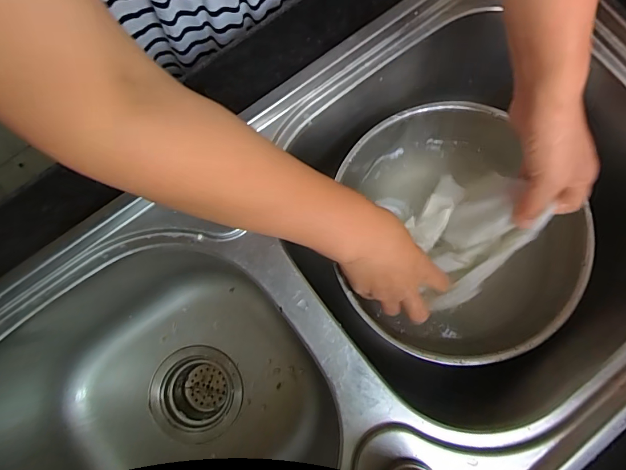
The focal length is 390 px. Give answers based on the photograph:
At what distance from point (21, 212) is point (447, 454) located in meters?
0.395

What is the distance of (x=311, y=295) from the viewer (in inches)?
13.16

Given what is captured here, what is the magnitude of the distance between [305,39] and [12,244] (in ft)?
1.006

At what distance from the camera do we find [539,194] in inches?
14.32

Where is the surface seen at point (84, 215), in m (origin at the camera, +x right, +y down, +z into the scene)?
(-0.192, -0.016, 0.330)

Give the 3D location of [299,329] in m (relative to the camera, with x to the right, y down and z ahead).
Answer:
(-0.012, 0.079, 0.329)

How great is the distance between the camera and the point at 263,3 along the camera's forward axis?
15.72 inches

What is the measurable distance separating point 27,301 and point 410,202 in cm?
40.3

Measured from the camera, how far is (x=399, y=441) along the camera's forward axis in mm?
311

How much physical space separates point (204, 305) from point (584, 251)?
0.435m

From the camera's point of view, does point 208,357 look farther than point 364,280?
Yes

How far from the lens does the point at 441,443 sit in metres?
0.315

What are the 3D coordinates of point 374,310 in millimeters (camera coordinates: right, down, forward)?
(69, 85, 443)

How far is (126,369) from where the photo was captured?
45.6 cm

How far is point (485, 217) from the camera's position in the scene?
0.429 meters

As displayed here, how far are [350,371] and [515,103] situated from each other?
0.282 meters

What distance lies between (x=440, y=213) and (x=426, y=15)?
0.685 ft

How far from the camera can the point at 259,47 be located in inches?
14.34

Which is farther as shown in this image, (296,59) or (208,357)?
(208,357)

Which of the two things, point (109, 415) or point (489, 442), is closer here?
point (489, 442)

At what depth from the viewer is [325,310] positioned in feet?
1.093
